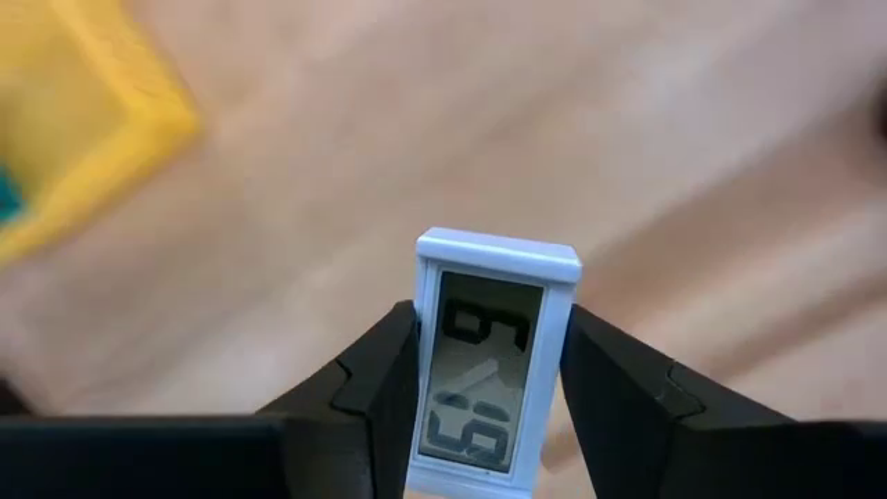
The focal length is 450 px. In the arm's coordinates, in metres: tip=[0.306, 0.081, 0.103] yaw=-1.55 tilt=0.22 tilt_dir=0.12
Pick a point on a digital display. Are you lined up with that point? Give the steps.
Digital display: at (488, 307)
Going straight down, the gripper lands at: (488, 331)
Error right in the image ~ -0.001 m
Error up in the image ~ 0.010 m
Image right, in the arm's axes = (cos(yaw), sin(yaw)) = (cos(-1.55), sin(-1.55)) = (0.021, -1.000)
Image up, in the arm's axes = (-sin(yaw), cos(yaw)) = (1.000, 0.021)
Move = error right * image right + error up * image up = -0.001 * (0.021, -1.000) + 0.010 * (1.000, 0.021) = (0.010, 0.001) m
Target = tip + move = (0.306, 0.081) + (0.010, 0.001) = (0.316, 0.082) m
Distance to move = sqrt(0.010**2 + 0.001**2) = 0.010 m
Lined up (within 0.02 m)? 0.010 < 0.02, so yes
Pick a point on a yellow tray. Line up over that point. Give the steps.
Yellow tray: at (97, 115)
Going straight down, the gripper lands at: (488, 331)
Error right in the image ~ -0.168 m
Error up in the image ~ 0.070 m
Image right, in the arm's axes = (cos(yaw), sin(yaw)) = (cos(-1.55), sin(-1.55)) = (0.021, -1.000)
Image up, in the arm's axes = (-sin(yaw), cos(yaw)) = (1.000, 0.021)
Move = error right * image right + error up * image up = -0.168 * (0.021, -1.000) + 0.070 * (1.000, 0.021) = (0.066, 0.169) m
Target = tip + move = (0.306, 0.081) + (0.066, 0.169) = (0.372, 0.250) m
Distance to move = sqrt(0.066**2 + 0.169**2) = 0.181 m
Lined up to begin with (within 0.02 m)? 0.181 >= 0.02, so no
